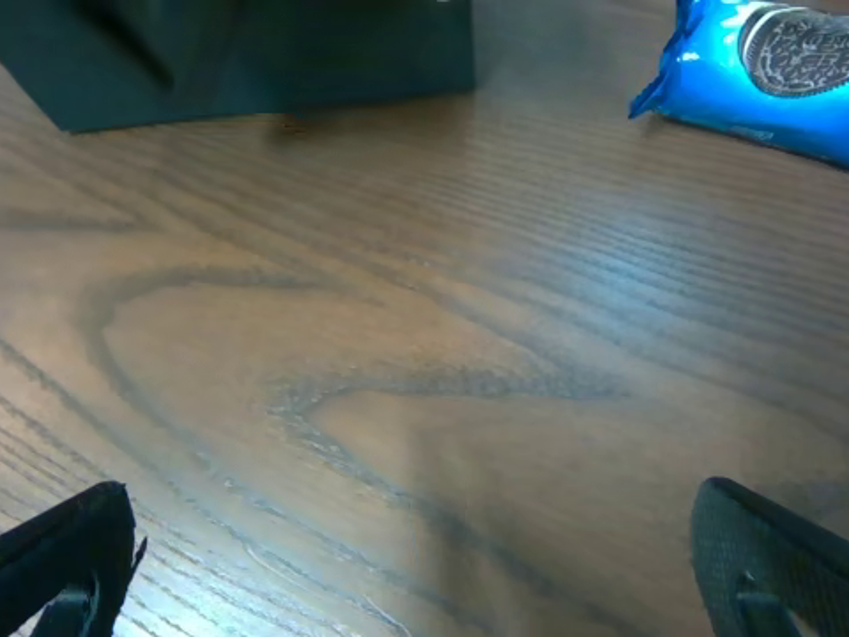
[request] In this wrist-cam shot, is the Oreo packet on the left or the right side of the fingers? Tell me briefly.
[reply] Hmm, right.
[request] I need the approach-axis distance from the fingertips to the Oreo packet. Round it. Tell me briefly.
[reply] The Oreo packet is 0.13 m ahead.
